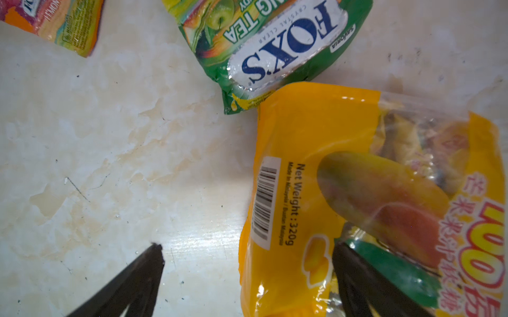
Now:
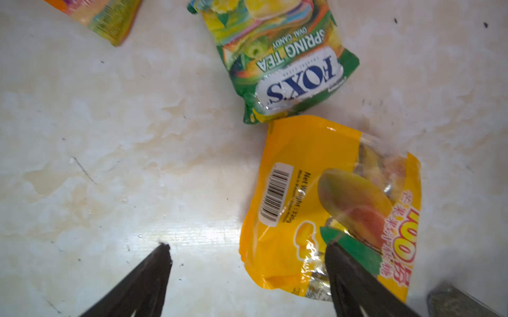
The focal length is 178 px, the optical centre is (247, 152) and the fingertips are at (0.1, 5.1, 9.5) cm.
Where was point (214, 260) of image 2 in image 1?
[216, 277]
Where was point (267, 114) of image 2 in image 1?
[251, 98]
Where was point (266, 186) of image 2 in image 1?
[255, 190]
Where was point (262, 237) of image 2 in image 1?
[254, 259]
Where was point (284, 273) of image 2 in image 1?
[286, 307]
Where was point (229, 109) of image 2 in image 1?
[211, 101]
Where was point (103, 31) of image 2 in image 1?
[68, 43]
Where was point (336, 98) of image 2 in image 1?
[347, 59]
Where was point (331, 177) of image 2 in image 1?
[337, 164]
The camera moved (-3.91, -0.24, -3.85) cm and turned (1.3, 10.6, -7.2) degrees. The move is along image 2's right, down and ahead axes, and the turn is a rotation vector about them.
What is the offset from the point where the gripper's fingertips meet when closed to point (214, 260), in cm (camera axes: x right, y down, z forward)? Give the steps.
In image 1: (216, 277)
Lens distortion: small
Corrected for the turn = (216, 277) rotated by (-1.3, -10.6, 7.2) degrees = (162, 284)
Shift in x = 162 - 214 = -52 px
Pixels from centre = 162 - 247 = -85 px
Depth = (focal length * move right - pixels from centre * move ahead) / shift = (178 * (-3.91) - (-85) * (-3.85)) / (-52) = (-695.98 - 327.25) / (-52) = -1023.23 / (-52) = 19.7 cm
Right of the camera ~ -3.7 cm
Down from the camera ~ 11.2 cm
From the fingertips = (right, down, depth) - fingertips = (-3.7, 11.2, 19.7) - (0.1, 5.1, 9.5) = (-3.8, 6.1, 10.2) cm
If I closed now, would that point be between the fingertips? no
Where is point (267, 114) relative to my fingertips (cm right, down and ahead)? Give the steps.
In image 1: (251, 98)
Lens distortion: small
Corrected for the turn = (251, 98) rotated by (-1.3, -10.6, 7.2) degrees = (225, 101)
Shift in x = 225 - 267 = -42 px
Pixels from centre = 225 - 247 = -22 px
Depth = (focal length * move right - pixels from centre * move ahead) / shift = (178 * (-3.91) - (-22) * (-3.85)) / (-42) = (-695.98 - 84.7) / (-42) = -780.68 / (-42) = 18.6 cm
Right of the camera ~ 2.0 cm
Down from the camera ~ -3.7 cm
From the fingertips = (right, down, depth) - fingertips = (2.0, -3.7, 18.6) - (0.1, 5.1, 9.5) = (1.9, -8.8, 9.1) cm
If I closed now, would that point be between the fingertips? no
